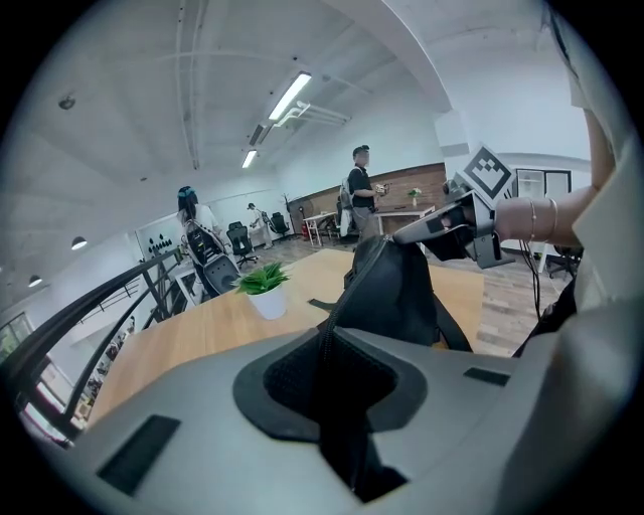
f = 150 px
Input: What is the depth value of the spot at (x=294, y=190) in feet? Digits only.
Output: 15.4
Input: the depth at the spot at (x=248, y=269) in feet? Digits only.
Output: 11.2
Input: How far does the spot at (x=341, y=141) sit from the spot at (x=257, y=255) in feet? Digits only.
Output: 12.4
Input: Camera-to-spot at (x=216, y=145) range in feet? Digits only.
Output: 10.3
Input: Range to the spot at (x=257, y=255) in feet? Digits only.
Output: 14.2
